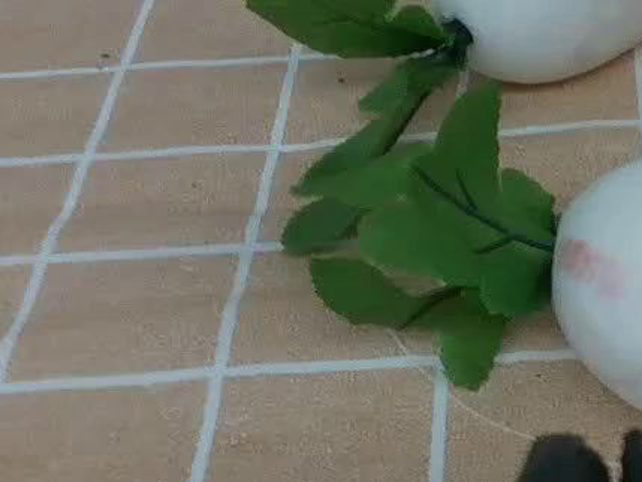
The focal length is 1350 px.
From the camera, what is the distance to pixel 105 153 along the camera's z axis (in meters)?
0.365

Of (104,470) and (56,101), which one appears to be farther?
(56,101)

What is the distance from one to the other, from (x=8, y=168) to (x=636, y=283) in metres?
0.191

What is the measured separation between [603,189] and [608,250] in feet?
0.056

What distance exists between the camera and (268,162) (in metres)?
0.350

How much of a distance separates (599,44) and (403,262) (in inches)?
4.92

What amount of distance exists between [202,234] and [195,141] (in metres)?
0.038

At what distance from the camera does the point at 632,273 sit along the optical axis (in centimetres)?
23.6

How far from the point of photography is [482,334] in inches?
11.35

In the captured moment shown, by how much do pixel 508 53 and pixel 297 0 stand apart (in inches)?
2.09

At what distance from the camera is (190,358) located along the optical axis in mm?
305

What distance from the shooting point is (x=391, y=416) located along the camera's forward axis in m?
0.282

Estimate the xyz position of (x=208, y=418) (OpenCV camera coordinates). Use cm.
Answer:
(-2.3, 3.7, 29.2)

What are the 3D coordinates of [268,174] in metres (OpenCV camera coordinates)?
(-0.013, -0.017, 0.347)

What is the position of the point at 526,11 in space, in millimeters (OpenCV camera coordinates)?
(49, -56, 324)

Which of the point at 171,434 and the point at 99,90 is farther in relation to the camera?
the point at 99,90

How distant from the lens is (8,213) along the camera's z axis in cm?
35.5

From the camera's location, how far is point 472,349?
287mm

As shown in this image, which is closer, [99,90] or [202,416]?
[202,416]

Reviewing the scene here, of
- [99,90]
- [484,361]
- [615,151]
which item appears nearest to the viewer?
[484,361]

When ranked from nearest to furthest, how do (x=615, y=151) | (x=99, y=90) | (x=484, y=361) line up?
(x=484, y=361), (x=615, y=151), (x=99, y=90)

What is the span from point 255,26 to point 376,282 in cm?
12.4

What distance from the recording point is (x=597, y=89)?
1.143 ft
